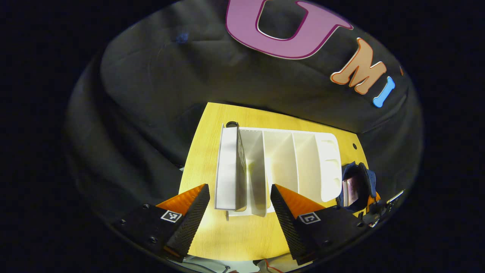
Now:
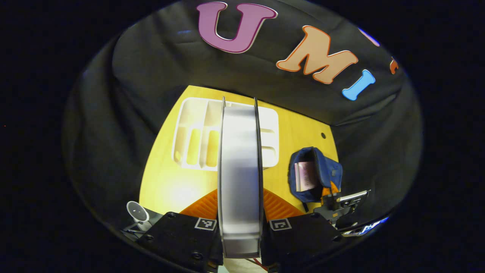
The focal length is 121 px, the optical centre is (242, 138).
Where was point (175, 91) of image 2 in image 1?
[192, 111]
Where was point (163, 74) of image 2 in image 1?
[175, 89]
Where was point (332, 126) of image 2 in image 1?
[359, 133]
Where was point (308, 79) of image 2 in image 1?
[349, 91]
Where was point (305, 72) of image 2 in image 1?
[351, 84]
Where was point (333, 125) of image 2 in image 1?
[359, 133]
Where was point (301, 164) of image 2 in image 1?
[348, 181]
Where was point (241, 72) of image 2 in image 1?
[282, 84]
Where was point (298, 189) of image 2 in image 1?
[345, 204]
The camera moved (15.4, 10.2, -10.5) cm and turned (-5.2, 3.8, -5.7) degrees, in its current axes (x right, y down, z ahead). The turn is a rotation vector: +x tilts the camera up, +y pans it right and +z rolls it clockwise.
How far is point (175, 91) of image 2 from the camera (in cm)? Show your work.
Match in image 1: (192, 111)
Lens distortion: too large to triangulate
Estimated depth ≈ 61.7 cm
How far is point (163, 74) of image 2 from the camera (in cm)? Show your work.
Match in image 1: (175, 89)
Lens distortion: too large to triangulate
Estimated depth ≈ 44.5 cm
